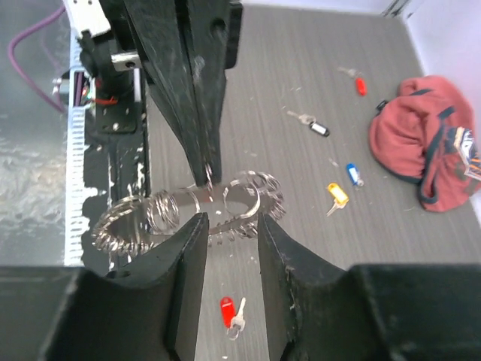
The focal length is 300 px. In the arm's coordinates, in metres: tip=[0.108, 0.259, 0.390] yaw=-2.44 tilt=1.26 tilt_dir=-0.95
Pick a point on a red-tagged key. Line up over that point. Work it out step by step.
Red-tagged key: at (228, 308)
Spot straight below the gripper: (182, 276)
Offset right in the picture ≈ 0.077 m
Offset up in the picture ≈ -0.050 m
Picture right, in the arm's axes = (cos(yaw), sin(yaw)) = (cos(-2.44), sin(-2.44)) = (-0.764, -0.645)
Picture up, in the arm's axes = (-sin(yaw), cos(yaw)) = (0.645, -0.764)
Move = offset right × picture right + offset up × picture up = 0.077 × (-0.764, -0.645) + (-0.050) × (0.645, -0.764) = (-0.091, -0.011) m
New position = tip + move = (0.108, 0.259) + (-0.091, -0.011) = (0.017, 0.248) m
Length of the move = √((-0.091)² + (-0.011)²) = 0.092 m
Lined up before moving (within 0.02 m)? 0.092 ≥ 0.02, so no
